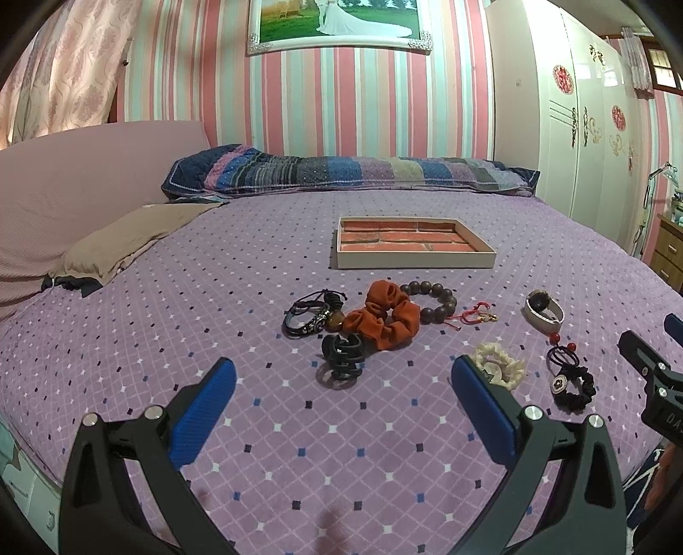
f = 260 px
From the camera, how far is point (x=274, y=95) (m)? Approximately 1.529 metres
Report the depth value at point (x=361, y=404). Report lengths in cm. Approximately 23.9 centimetres
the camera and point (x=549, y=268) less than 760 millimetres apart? Yes
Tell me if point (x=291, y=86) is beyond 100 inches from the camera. No
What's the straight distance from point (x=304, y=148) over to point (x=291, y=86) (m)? Approximately 0.509 metres
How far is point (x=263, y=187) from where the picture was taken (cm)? Approximately 122.9 centimetres
